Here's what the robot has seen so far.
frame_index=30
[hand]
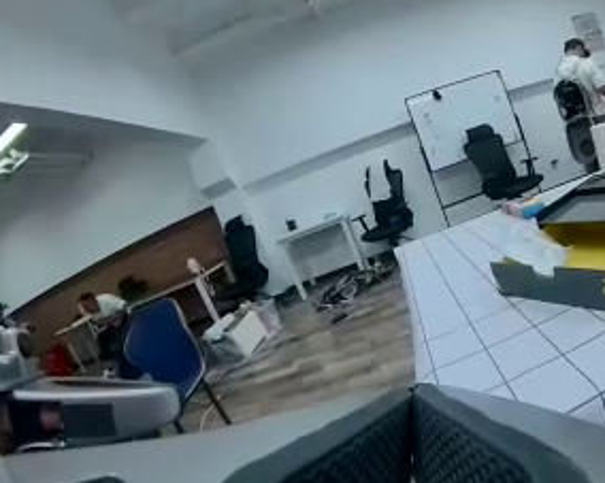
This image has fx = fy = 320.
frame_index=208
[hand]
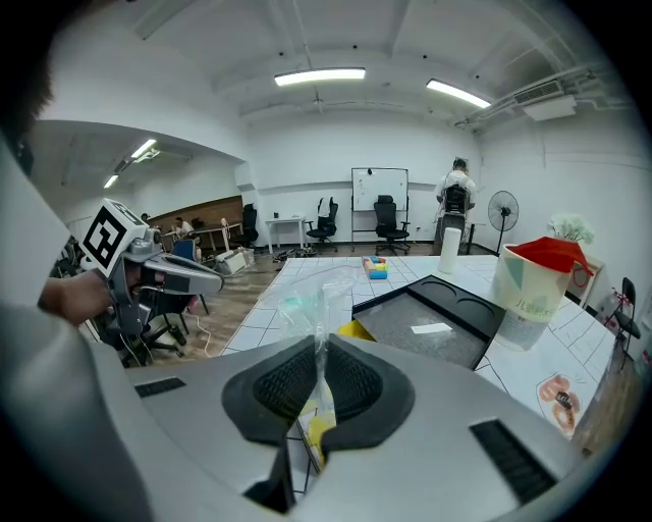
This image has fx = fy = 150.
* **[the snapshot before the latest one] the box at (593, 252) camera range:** 0.36 m
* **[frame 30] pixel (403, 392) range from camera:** 0.10 m
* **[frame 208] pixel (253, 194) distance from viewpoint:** 3.23 m
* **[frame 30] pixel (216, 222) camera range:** 4.13 m
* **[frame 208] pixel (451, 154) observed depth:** 2.58 m
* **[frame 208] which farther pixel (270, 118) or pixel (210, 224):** pixel (210, 224)
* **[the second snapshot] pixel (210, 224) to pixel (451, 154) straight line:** 6.29 m
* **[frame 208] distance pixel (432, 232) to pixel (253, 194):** 4.37 m
